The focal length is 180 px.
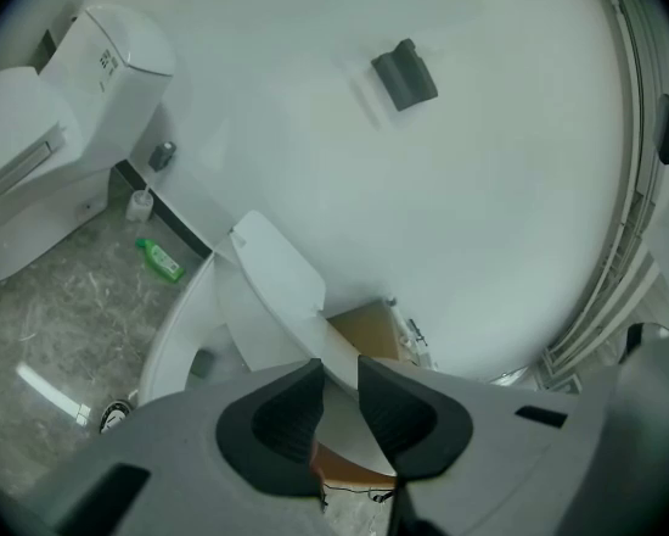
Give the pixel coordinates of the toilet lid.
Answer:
(268, 292)

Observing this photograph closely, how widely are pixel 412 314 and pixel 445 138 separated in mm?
926

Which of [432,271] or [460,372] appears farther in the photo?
[460,372]

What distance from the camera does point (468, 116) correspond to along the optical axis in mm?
399

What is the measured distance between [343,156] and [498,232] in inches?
29.44

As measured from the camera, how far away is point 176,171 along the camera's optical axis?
0.525 meters

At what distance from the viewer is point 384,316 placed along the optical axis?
0.866 m

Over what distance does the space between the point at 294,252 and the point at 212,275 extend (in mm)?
319

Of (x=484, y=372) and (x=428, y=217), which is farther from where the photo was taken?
(x=484, y=372)

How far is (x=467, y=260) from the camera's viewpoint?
0.771 m

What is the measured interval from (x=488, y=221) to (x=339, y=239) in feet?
2.107

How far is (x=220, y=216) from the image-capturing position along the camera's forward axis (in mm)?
658

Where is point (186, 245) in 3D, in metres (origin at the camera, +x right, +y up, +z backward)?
(-0.705, 0.108, -0.739)

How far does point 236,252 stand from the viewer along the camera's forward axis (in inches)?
16.39

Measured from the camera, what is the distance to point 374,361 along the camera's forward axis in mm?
103

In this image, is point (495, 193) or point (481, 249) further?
point (481, 249)

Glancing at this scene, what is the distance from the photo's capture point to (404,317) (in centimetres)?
106.8

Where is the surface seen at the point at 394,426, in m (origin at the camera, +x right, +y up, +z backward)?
(0.029, -0.078, -0.071)
